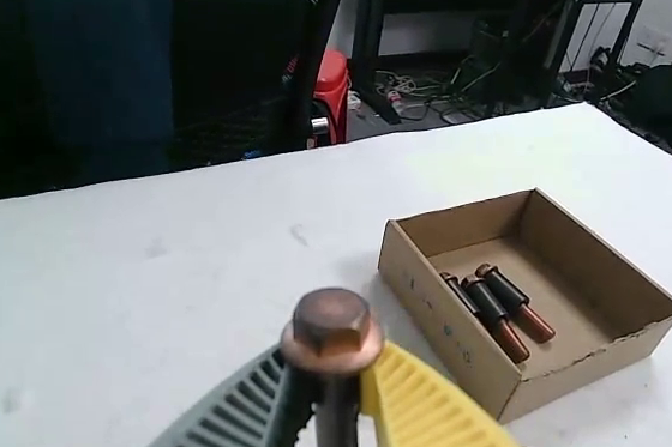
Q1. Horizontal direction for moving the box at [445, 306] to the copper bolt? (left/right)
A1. left

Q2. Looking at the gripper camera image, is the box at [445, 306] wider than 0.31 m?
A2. no

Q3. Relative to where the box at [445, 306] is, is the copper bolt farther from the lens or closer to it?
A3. closer

